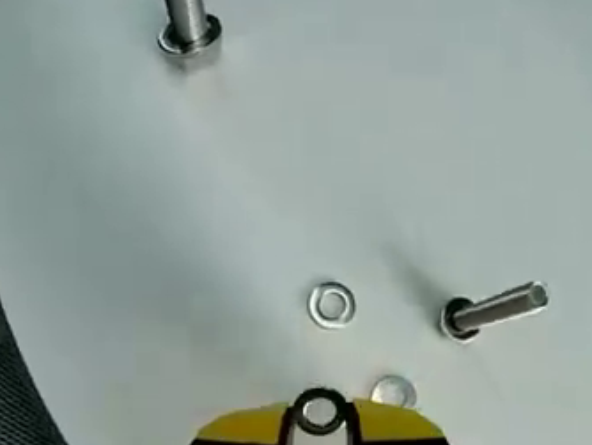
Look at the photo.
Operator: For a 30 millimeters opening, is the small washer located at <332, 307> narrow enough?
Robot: yep
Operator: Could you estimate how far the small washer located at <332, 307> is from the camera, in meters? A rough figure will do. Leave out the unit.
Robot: 0.15
